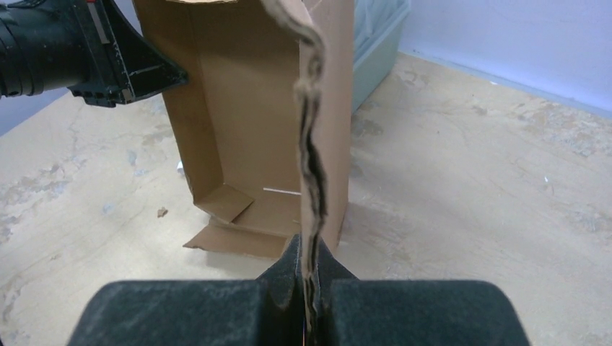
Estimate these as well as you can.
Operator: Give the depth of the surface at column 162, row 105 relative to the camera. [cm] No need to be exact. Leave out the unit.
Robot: 58
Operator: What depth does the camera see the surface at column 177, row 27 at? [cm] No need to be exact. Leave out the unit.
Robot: 29
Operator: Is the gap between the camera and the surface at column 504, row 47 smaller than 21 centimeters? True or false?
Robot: false
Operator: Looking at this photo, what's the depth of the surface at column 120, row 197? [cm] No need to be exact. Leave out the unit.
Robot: 47
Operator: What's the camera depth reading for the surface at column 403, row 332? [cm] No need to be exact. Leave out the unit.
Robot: 4
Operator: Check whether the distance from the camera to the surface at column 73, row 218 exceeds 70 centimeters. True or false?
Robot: false
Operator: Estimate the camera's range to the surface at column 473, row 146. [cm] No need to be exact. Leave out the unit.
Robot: 44
